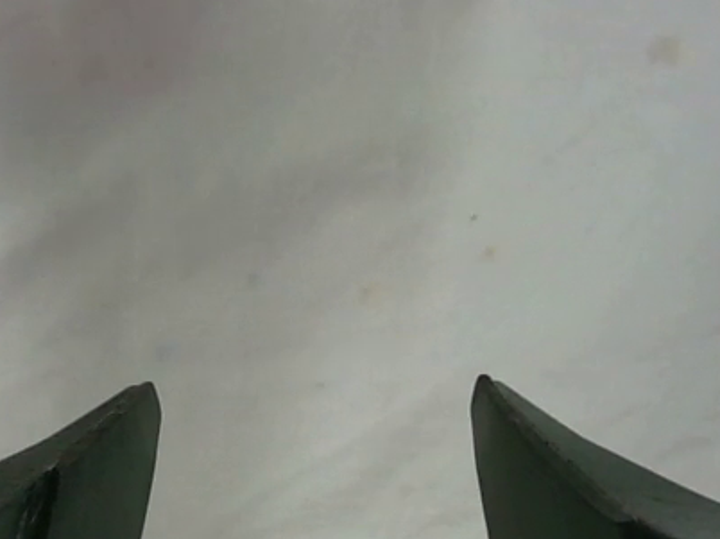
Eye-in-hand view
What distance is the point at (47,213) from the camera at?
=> Approximately 21.2 cm.
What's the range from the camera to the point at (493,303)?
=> 29.7 cm, roughly.
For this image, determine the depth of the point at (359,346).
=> Approximately 27.6 cm.
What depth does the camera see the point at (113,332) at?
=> Close to 23.3 cm.
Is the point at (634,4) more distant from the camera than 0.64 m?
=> nope
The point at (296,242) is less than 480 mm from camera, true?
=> yep
